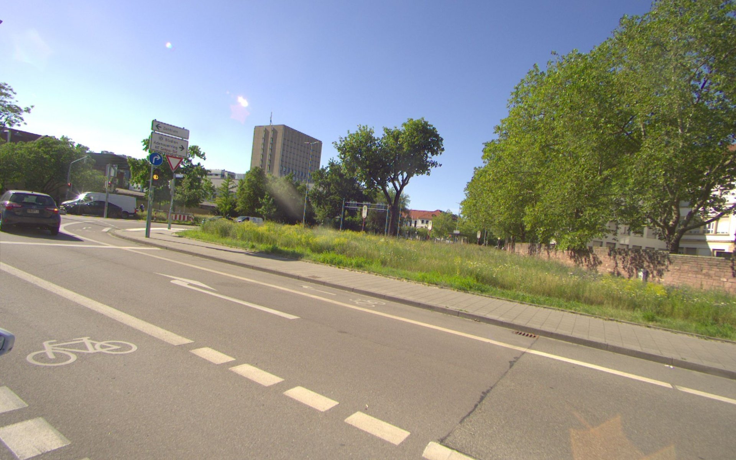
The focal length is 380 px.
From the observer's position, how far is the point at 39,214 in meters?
13.8

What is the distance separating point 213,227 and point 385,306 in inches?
597

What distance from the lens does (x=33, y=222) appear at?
1366cm

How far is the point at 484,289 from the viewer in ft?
39.2

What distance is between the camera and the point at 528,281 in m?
12.8

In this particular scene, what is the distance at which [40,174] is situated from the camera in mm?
42706

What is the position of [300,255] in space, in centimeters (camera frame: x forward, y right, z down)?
(1578, -288, 59)

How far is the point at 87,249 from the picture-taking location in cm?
1218

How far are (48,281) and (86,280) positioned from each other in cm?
66

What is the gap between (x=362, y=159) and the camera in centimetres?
2999

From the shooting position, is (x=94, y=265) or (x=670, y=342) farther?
(x=94, y=265)

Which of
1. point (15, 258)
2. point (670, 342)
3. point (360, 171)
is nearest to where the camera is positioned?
point (670, 342)

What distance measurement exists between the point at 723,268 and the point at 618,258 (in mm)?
7958

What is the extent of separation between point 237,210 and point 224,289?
6954 cm

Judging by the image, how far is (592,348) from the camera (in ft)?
24.5

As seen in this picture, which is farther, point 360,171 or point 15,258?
point 360,171

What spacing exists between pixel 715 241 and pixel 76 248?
7558 cm

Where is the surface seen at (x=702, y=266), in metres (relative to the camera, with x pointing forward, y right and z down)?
(20.93, 18.39, 1.37)

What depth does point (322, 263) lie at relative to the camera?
14774mm

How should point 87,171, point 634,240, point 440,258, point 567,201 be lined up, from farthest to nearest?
point 634,240 → point 87,171 → point 567,201 → point 440,258

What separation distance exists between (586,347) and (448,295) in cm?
408

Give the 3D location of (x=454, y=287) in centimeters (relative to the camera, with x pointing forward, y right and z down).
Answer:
(1209, 272, 145)
